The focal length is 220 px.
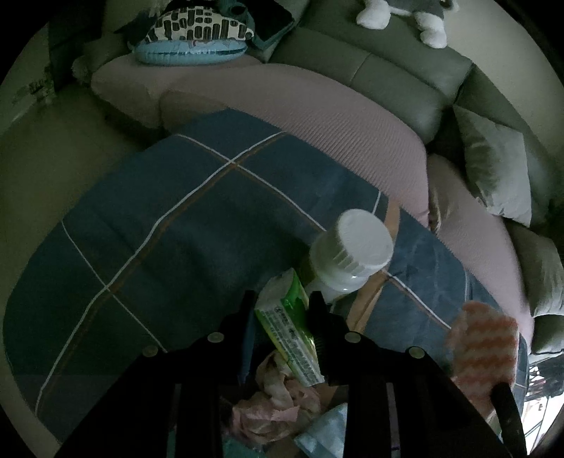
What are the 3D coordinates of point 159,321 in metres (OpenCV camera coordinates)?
(-0.111, 0.073, 0.167)

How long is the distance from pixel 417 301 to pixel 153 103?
810 mm

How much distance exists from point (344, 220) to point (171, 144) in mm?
272

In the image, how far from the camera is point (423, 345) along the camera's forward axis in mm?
213

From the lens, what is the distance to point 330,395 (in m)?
0.171

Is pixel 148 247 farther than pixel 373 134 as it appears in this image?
No

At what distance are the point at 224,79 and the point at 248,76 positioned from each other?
0.077 m

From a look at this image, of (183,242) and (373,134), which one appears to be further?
(373,134)

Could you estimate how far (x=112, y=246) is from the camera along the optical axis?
0.183 meters

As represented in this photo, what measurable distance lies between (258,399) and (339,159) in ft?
1.253

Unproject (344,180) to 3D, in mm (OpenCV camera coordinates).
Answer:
(101, -98, 324)

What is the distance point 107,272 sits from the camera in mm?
170

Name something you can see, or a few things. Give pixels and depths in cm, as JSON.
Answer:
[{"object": "crumpled pink cloth", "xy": [275, 398], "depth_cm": 13.9}, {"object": "green-and-white tissue pack", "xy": [289, 317], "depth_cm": 10.4}]

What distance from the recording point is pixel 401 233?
294 millimetres

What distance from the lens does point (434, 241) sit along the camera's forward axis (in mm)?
314

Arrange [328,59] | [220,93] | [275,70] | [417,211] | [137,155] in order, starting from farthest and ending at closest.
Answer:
[328,59] → [275,70] → [220,93] → [417,211] → [137,155]

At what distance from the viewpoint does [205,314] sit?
0.183m

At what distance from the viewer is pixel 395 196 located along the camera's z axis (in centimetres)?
36.9
